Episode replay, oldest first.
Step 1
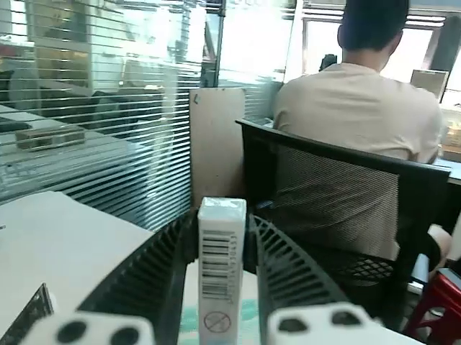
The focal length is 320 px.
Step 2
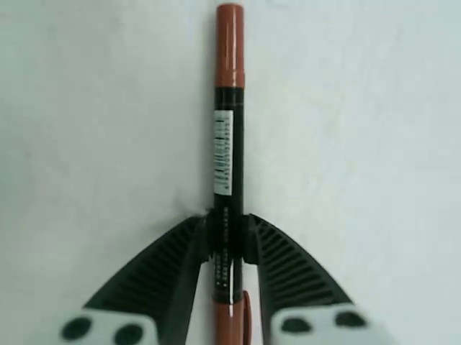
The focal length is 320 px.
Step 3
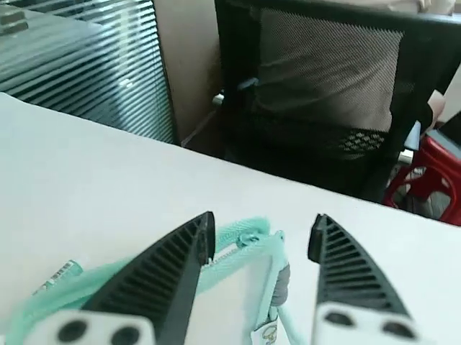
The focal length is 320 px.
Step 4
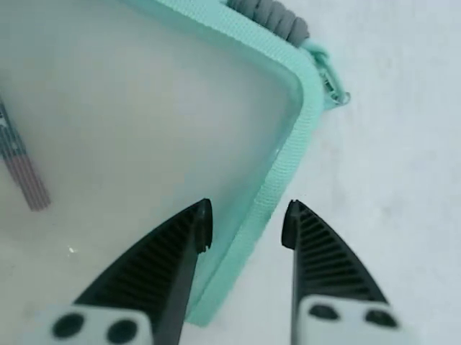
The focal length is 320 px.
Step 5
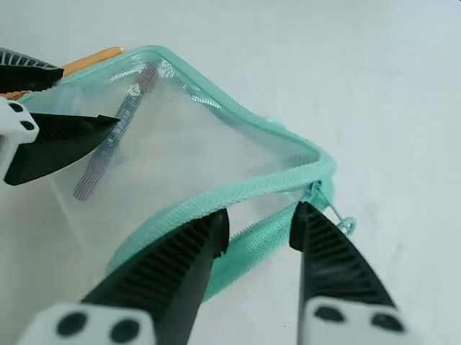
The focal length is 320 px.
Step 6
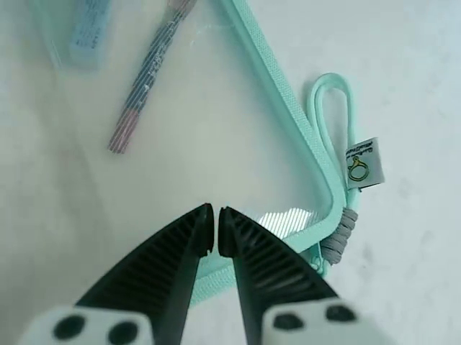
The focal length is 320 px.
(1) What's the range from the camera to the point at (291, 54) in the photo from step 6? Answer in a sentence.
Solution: The depth of the point at (291, 54) in the photo from step 6 is 26.0 cm.
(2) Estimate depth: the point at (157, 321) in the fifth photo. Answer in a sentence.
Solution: Seen from the camera, the point at (157, 321) in the fifth photo lies at a depth of 7.8 cm.
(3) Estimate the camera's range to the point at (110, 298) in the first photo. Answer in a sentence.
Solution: Judging by eye, the point at (110, 298) in the first photo is 8.2 cm from the camera.
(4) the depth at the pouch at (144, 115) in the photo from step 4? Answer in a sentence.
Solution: Measured from the camera, the pouch at (144, 115) in the photo from step 4 is 15.8 cm away.
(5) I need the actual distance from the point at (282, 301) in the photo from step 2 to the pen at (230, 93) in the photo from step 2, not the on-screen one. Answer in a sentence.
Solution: The actual distance between the point at (282, 301) in the photo from step 2 and the pen at (230, 93) in the photo from step 2 is close to 7.7 cm.
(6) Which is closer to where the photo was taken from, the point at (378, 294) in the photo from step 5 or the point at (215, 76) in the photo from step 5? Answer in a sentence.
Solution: Of the point at (378, 294) in the photo from step 5 and the point at (215, 76) in the photo from step 5, nearest the camera position is the point at (378, 294) in the photo from step 5.
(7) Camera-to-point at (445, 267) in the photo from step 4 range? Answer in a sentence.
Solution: The range from the camera to the point at (445, 267) in the photo from step 4 is 18.1 cm.
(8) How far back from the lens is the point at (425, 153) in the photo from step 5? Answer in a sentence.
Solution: The point at (425, 153) in the photo from step 5 sits 29.8 cm from the camera.
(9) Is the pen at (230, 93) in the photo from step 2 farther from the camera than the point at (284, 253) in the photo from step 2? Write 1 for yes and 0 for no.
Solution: 1
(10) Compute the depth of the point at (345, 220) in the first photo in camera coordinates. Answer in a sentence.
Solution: Measured from the camera, the point at (345, 220) in the first photo is 80.5 cm away.
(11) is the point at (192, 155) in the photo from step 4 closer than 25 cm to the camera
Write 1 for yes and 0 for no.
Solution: 1
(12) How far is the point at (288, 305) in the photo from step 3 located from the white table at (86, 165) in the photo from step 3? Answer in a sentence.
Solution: In the real scene, the point at (288, 305) in the photo from step 3 and the white table at (86, 165) in the photo from step 3 are separated by 36.5 cm, point to point.
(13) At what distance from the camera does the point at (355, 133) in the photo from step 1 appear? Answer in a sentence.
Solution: Along the camera's viewing axis, the point at (355, 133) in the photo from step 1 is 83.9 cm out.
